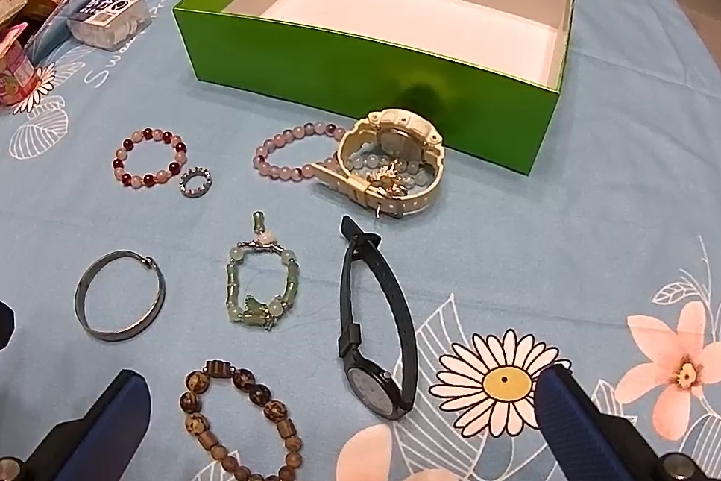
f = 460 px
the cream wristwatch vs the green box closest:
the cream wristwatch
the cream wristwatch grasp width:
67 millimeters
